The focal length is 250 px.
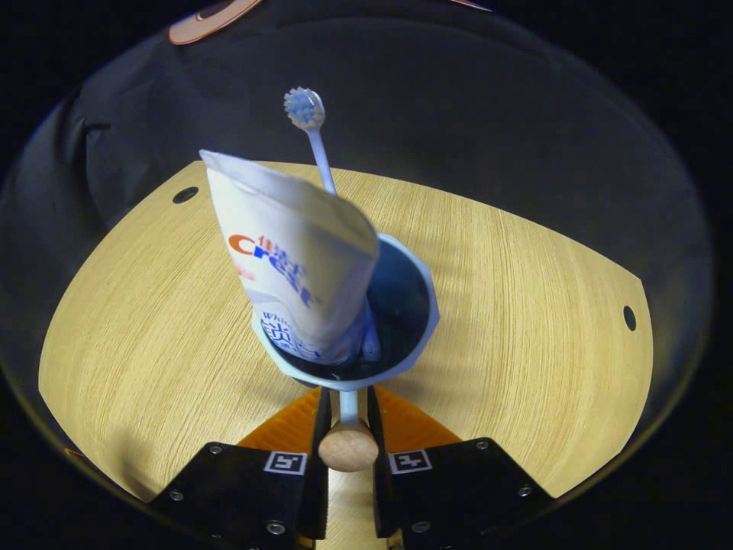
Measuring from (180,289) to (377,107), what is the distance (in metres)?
0.315

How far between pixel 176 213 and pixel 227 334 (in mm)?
251

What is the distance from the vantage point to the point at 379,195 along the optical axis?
0.969 ft

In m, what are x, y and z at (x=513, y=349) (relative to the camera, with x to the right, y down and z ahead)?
(0.131, 0.072, 0.178)

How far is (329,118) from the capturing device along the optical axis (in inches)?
10.07

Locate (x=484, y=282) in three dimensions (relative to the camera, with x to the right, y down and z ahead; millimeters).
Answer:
(116, 7, 220)

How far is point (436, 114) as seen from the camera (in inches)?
8.27

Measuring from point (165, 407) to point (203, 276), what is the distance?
0.151 m

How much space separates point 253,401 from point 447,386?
145 mm

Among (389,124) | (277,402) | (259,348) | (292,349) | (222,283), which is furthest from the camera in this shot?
(389,124)

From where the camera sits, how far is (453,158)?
0.857 feet

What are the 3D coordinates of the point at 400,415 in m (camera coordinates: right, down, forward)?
(0.017, 0.073, 0.095)

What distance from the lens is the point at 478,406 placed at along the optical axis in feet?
0.488

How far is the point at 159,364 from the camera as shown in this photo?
14.5cm

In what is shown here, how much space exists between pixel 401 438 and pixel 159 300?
0.843ft

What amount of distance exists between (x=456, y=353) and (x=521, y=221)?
0.240 metres

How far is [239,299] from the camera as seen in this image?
0.639ft

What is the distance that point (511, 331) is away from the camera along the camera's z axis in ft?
0.620

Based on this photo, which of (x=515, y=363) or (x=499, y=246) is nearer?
(x=515, y=363)

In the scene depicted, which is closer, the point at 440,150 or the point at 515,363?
the point at 515,363

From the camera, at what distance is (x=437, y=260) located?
0.235m

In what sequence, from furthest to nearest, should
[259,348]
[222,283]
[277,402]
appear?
[222,283]
[259,348]
[277,402]

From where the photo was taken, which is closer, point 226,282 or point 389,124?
point 226,282
